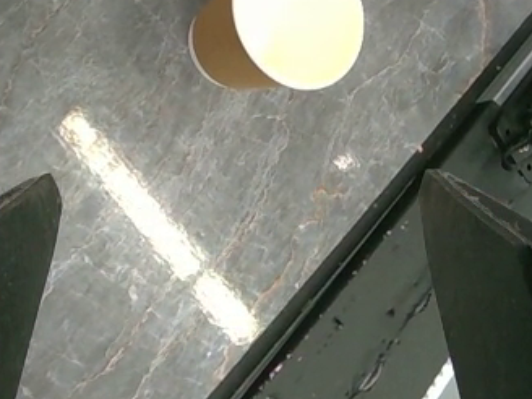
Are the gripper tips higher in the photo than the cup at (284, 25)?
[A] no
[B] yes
A
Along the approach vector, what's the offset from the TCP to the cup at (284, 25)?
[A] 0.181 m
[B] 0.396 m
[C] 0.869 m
A
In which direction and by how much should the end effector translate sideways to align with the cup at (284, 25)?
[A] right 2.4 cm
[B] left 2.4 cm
A
